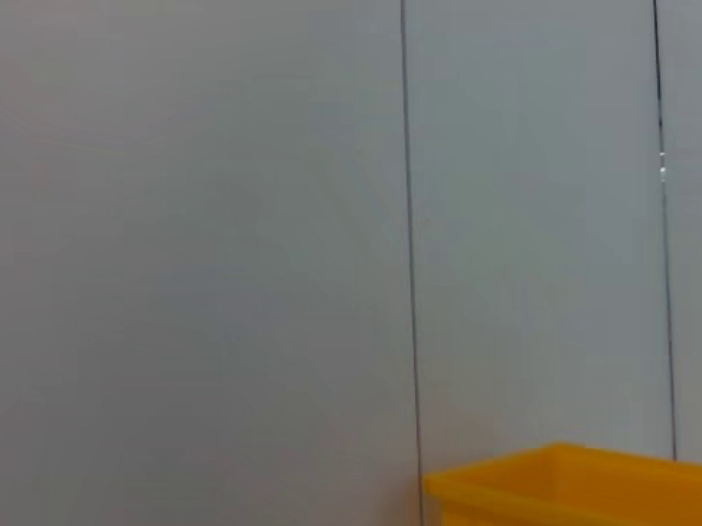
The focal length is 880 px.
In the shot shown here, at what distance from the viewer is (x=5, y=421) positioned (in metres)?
0.375

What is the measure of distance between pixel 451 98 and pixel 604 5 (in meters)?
0.269

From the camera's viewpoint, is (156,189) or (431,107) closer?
(156,189)

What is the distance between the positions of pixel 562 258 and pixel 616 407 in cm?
15.7

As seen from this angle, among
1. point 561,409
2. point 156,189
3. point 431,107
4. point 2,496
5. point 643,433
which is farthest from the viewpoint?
point 643,433

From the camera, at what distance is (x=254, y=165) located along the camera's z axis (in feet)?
1.588

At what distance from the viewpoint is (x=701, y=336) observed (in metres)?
0.869

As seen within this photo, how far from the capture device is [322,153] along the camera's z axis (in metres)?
0.523

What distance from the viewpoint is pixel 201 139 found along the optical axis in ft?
1.502

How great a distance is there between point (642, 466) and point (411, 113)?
27.5cm

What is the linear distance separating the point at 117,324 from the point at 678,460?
65.4 cm

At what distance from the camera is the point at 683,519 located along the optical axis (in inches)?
22.26

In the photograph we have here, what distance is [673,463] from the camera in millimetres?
575

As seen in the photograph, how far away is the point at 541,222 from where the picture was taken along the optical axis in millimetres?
711

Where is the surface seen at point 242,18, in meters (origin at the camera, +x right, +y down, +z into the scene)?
(-0.060, -0.137, 0.484)

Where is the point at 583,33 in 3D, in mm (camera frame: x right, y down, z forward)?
(200, -199, 776)

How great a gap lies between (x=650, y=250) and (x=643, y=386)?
131mm

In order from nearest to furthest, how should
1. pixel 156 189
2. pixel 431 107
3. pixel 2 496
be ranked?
1. pixel 2 496
2. pixel 156 189
3. pixel 431 107

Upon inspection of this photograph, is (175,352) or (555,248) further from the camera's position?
(555,248)

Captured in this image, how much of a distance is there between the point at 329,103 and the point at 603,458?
0.304 m

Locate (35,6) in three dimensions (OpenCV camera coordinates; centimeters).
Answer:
(-14.4, -11.7, 39.4)

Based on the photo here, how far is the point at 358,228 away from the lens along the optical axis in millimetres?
544

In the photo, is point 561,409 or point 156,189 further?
point 561,409
